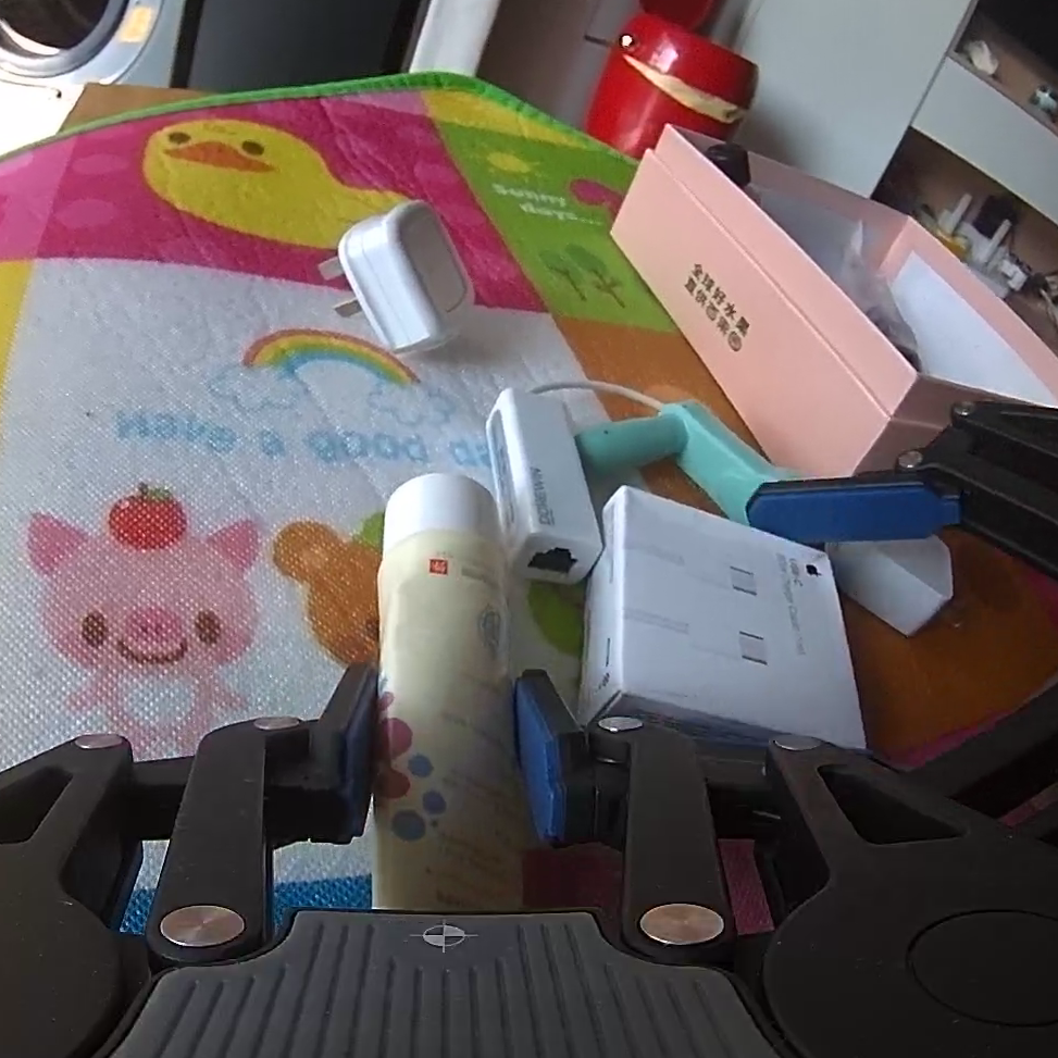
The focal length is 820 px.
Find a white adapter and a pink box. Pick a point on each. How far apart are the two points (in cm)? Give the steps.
White adapter: pixel (405, 273), depth ≈ 24.2 cm
Pink box: pixel (828, 396), depth ≈ 26.2 cm
Difference in the image plane ≈ 15.0 cm
Depth difference = 26.2 - 24.2 = 2.0 cm
Total distance = sqrt(difference in the image plane^2 + depth difference^2) = sqrt(15.0^2 + 2.0^2) = 15.1 cm
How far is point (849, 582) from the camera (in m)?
0.244
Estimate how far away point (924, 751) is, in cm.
20.7
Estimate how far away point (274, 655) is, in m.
0.170
